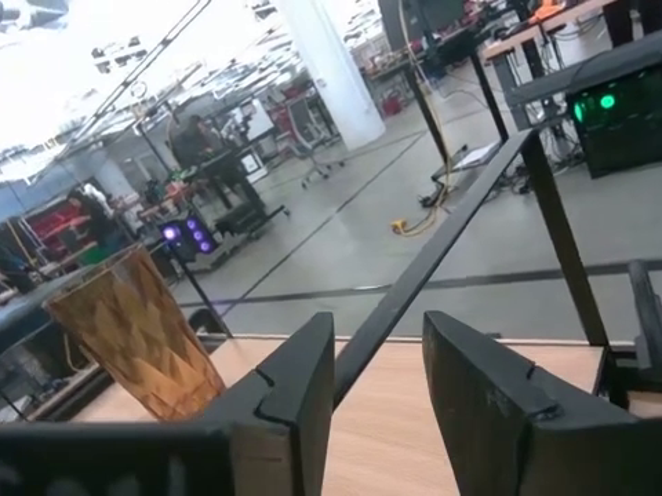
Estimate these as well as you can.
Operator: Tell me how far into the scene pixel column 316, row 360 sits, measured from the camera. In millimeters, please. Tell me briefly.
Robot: Pixel column 316, row 360 has a depth from the camera of 77 mm.
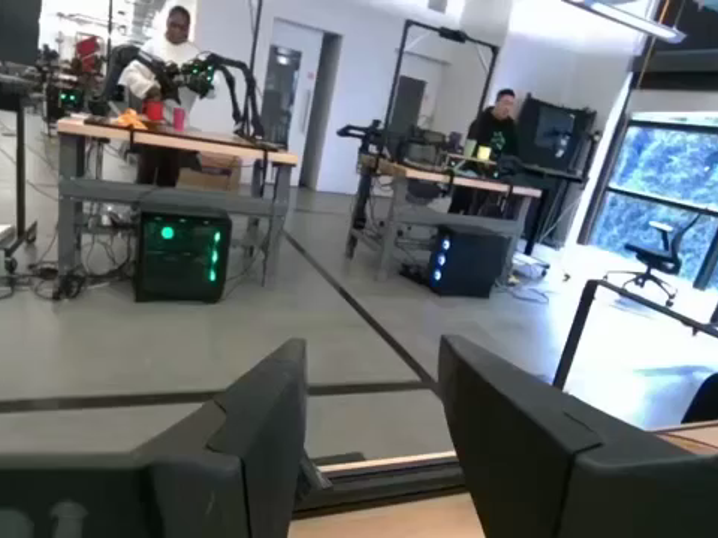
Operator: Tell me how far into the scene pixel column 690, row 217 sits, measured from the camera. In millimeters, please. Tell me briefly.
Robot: Pixel column 690, row 217 has a depth from the camera of 4696 mm.
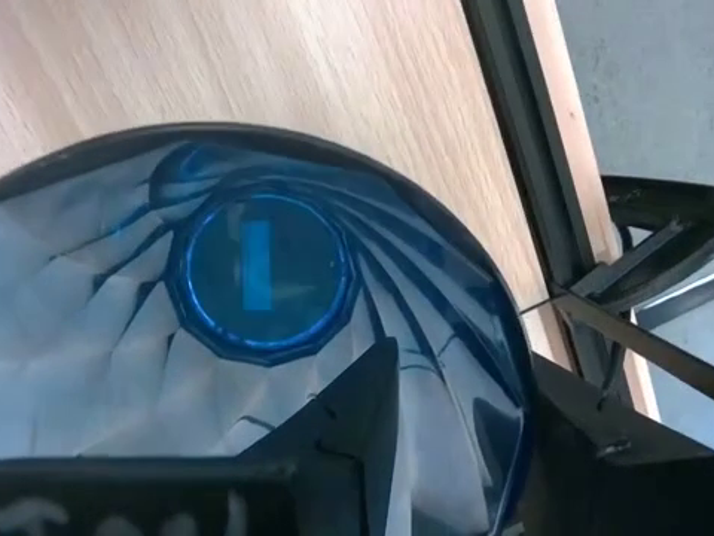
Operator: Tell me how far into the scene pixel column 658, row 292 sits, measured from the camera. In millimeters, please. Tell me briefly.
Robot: Pixel column 658, row 292 has a depth from the camera of 207 mm.
